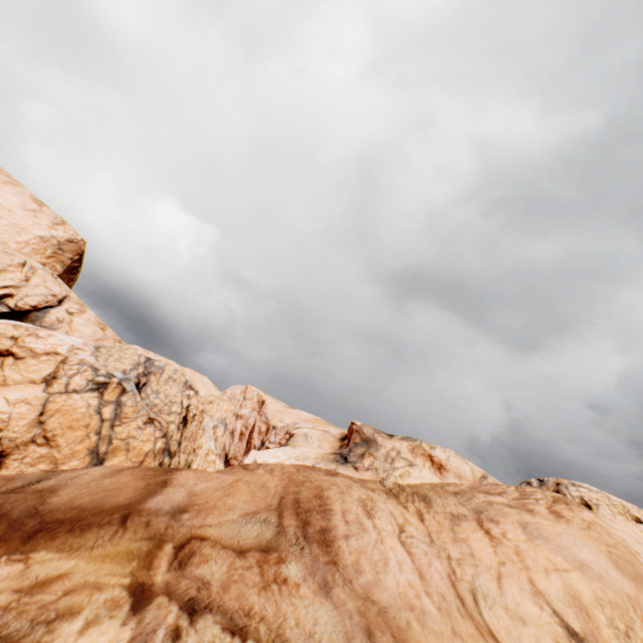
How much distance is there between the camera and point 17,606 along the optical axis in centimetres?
340

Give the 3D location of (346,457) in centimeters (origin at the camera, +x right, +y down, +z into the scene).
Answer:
(270, 1491, 3522)

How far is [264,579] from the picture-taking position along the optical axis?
4090 mm

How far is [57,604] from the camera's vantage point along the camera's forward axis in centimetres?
351

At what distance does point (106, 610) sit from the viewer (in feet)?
11.8

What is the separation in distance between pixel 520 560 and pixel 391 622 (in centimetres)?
370

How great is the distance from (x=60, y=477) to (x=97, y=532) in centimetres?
159

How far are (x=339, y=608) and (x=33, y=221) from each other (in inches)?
2720

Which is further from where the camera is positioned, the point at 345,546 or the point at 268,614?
the point at 345,546

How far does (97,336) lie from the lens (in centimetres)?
3444

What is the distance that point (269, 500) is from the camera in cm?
595

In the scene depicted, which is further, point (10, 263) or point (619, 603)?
point (10, 263)

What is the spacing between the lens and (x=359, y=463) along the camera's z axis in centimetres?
3362

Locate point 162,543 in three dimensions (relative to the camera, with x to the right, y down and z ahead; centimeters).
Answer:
(-223, 310, 450)

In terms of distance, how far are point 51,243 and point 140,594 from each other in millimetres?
65745

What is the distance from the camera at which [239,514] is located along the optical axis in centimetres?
543

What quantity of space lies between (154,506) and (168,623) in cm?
192

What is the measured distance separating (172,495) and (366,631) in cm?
327

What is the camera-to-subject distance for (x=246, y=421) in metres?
47.8

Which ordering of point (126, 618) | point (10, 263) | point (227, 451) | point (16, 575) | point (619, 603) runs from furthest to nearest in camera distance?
point (227, 451)
point (10, 263)
point (619, 603)
point (16, 575)
point (126, 618)

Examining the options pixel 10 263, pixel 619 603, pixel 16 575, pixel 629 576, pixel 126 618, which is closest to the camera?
pixel 126 618

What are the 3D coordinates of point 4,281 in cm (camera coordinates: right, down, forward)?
(-2650, -332, 2688)
